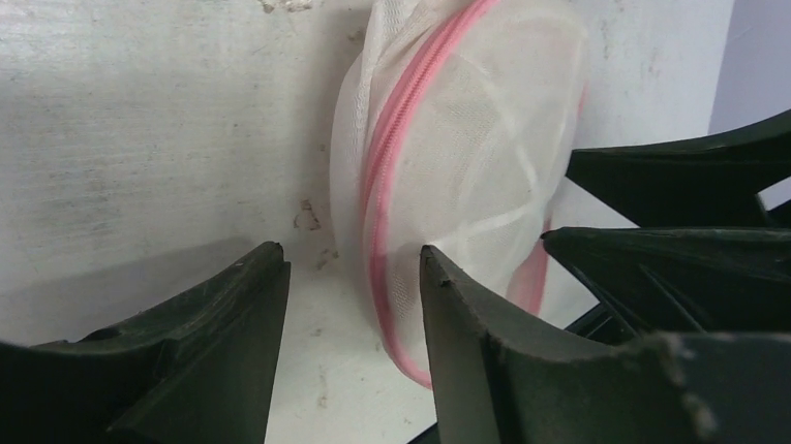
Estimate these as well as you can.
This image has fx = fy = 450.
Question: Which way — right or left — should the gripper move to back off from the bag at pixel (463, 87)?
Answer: left

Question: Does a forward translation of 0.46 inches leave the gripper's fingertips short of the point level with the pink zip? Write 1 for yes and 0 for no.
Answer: 1

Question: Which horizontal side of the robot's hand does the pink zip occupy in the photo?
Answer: right

